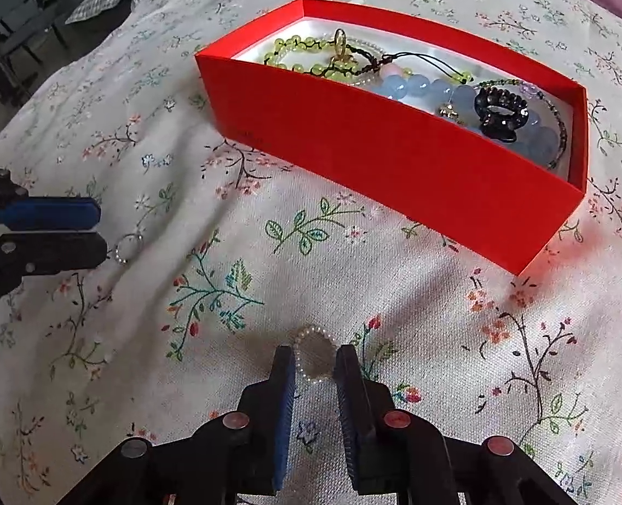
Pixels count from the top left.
The spot at column 542, row 208 is at a depth of 9 cm.
The camera's distance to the spot at column 37, row 212 comes out to 13 cm.
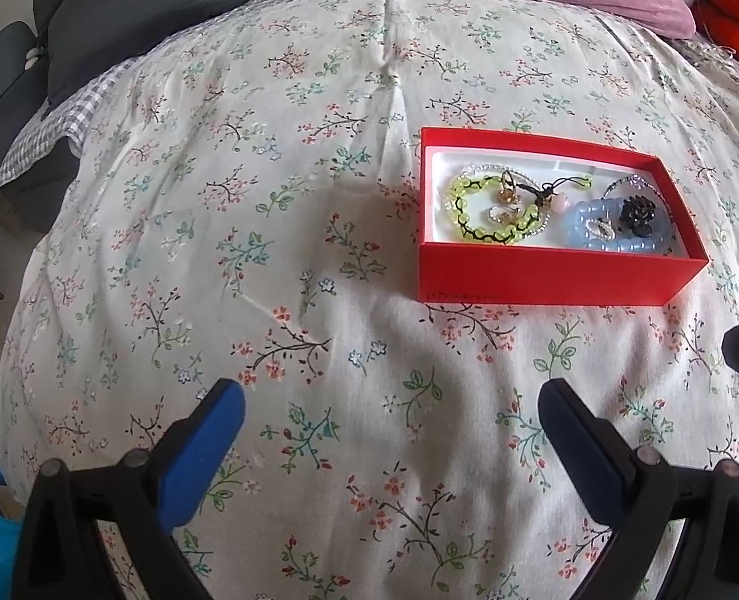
The spot at column 425, row 474 is at a depth of 16 cm.
The camera's distance to the spot at column 542, row 559 comes out to 13 cm.
